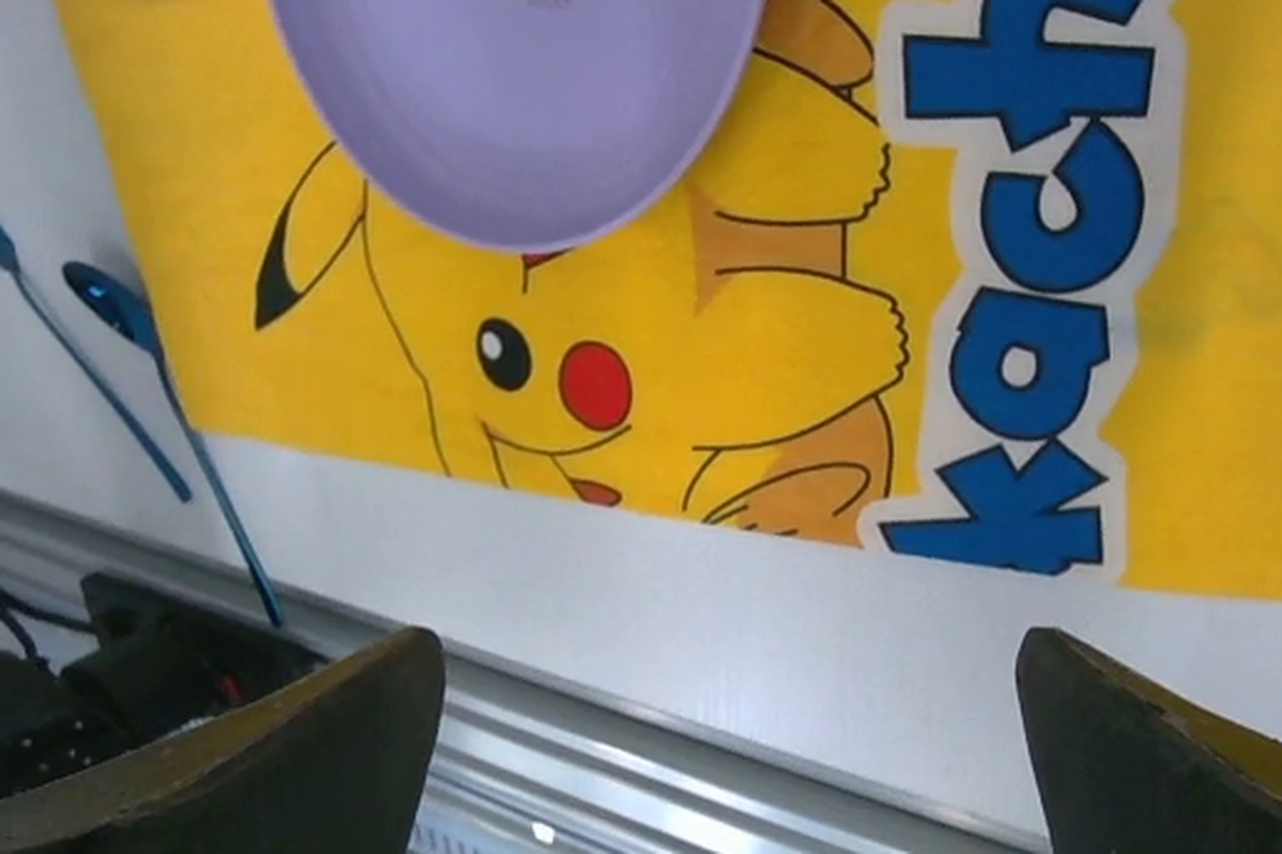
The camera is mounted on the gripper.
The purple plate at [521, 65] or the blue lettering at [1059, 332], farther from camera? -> the purple plate
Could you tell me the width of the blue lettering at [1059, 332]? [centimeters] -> 4.1 cm
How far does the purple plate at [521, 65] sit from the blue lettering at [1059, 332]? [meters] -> 0.199 m
